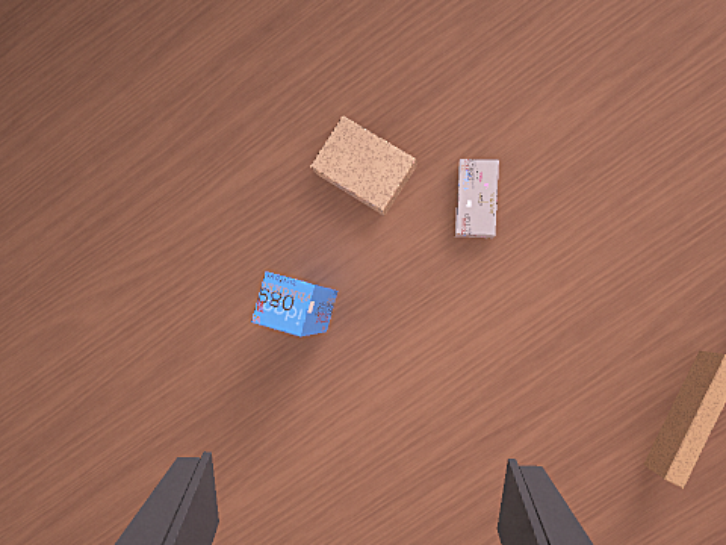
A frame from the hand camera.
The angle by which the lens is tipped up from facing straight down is 8°.
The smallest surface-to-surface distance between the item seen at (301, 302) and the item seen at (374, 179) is 69 mm.
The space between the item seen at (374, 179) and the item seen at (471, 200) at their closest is 32 mm.
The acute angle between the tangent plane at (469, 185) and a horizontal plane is 0°.
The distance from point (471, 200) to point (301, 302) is 153 mm.
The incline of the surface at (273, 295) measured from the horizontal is 0°.
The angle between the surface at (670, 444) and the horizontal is 90°.
